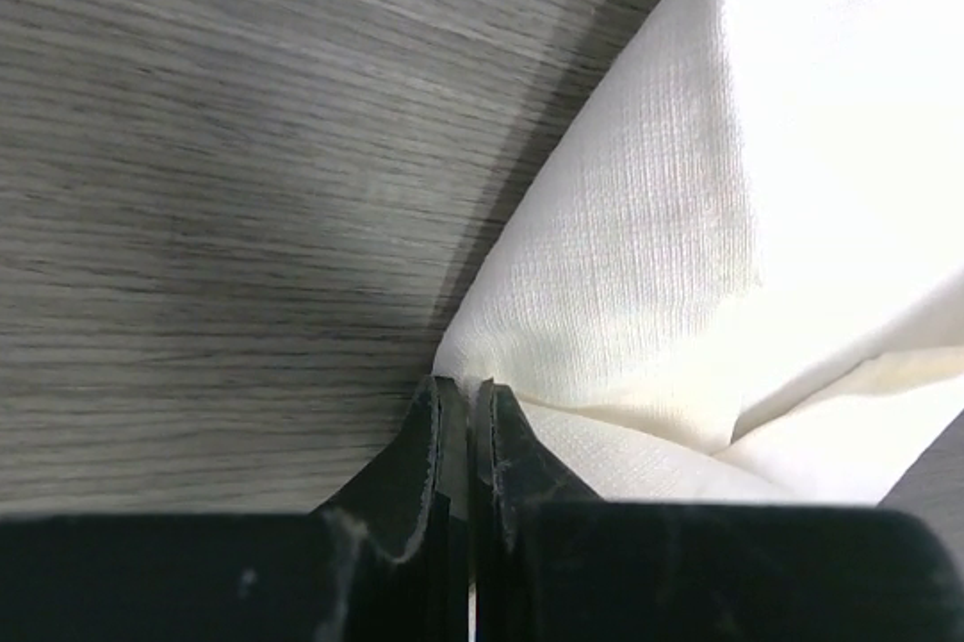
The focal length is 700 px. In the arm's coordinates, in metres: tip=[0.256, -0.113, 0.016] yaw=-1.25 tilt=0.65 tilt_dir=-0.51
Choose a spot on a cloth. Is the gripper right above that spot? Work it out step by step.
Cloth: at (865, 232)
Going straight down, the gripper lands at: (458, 384)
Error right in the image ≈ 0.129 m
Error up in the image ≈ 0.014 m
Image right, in the arm's axes = (cos(yaw), sin(yaw)) = (cos(-1.25), sin(-1.25)) = (0.315, -0.949)
Image up, in the arm's axes = (-sin(yaw), cos(yaw)) = (0.949, 0.315)
Move = error right * image right + error up * image up = 0.129 * (0.315, -0.949) + 0.014 * (0.949, 0.315) = (0.054, -0.118) m
Goal = tip + move = (0.256, -0.113) + (0.054, -0.118) = (0.310, -0.231) m
Distance to move = sqrt(0.054^2 + (-0.118)^2) = 0.130 m
Lined up (within 0.02 m)? 0.130 >= 0.02, so no
